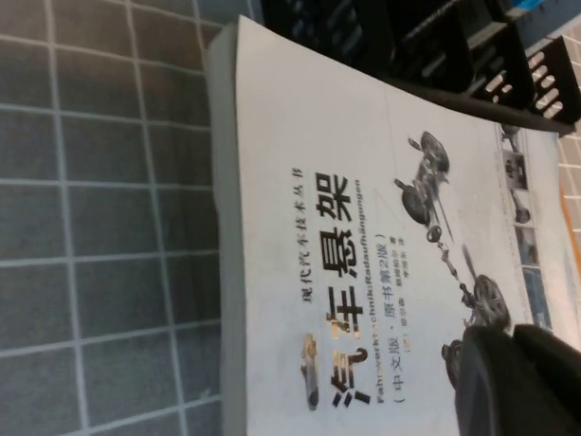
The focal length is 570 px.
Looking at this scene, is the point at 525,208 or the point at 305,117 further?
the point at 525,208

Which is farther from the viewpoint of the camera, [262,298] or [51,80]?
[51,80]

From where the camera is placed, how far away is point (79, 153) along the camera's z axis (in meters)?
0.313

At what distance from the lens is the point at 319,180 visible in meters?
0.291

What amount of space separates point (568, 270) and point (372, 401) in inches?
9.91

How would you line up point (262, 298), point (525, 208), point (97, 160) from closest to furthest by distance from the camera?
point (262, 298)
point (97, 160)
point (525, 208)

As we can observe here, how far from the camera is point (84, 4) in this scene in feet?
1.151

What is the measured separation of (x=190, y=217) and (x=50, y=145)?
8.6 centimetres

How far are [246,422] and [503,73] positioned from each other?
392mm

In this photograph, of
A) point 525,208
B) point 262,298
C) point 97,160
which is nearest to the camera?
point 262,298

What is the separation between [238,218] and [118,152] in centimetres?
11.4

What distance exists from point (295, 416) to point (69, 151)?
0.185 meters

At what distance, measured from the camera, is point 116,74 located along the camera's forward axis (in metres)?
0.346

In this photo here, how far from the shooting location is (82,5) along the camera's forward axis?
0.350m

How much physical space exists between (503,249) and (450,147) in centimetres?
7.9

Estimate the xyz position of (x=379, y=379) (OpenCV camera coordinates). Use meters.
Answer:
(0.043, 0.077, 0.275)

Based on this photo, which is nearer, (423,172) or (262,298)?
(262,298)

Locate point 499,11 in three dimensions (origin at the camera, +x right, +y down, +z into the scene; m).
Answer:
(0.148, -0.146, 0.413)

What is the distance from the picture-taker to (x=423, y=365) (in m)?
0.298

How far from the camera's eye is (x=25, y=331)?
265 millimetres

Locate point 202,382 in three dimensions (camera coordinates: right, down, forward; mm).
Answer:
(-48, 90, 311)

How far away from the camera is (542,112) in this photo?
51.1 cm

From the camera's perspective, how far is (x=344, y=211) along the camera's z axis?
11.68 inches
